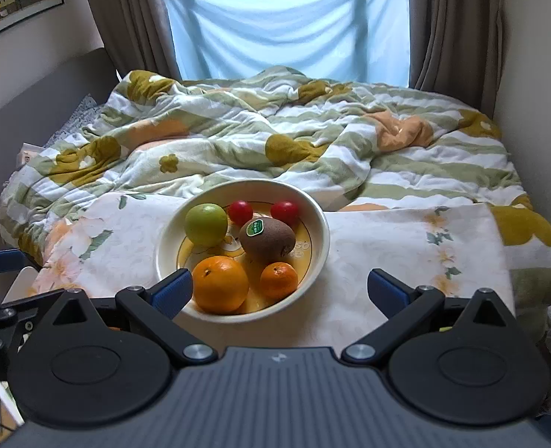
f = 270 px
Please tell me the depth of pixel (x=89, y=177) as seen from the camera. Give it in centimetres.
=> 83.8cm
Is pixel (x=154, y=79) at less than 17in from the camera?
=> no
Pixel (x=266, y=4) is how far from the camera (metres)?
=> 1.072m
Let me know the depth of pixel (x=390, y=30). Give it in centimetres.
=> 102.9cm
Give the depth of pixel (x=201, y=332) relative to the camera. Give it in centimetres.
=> 26.1cm
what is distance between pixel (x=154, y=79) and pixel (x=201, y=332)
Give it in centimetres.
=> 110.4cm
